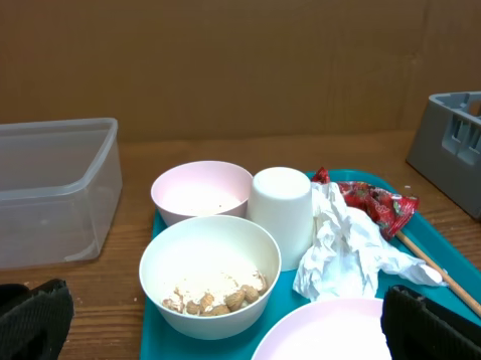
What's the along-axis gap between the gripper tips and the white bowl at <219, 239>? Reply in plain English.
About 195 millimetres.
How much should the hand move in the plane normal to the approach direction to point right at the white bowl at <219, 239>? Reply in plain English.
The gripper should go 8 millimetres left and 122 millimetres down.
